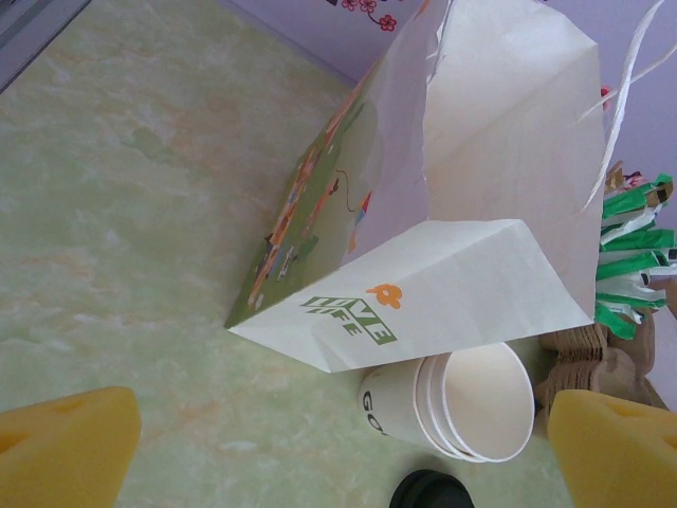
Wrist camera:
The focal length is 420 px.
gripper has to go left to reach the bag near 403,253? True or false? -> False
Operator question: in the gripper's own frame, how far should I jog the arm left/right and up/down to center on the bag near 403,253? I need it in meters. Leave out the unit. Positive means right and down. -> 0.027, 0.022
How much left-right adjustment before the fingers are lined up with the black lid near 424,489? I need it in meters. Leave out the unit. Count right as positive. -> 0.074
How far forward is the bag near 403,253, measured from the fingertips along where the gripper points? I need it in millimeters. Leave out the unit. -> 101
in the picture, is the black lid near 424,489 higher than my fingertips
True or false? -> False
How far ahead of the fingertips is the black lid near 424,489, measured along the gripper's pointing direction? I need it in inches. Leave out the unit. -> 6.1
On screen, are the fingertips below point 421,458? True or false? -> False
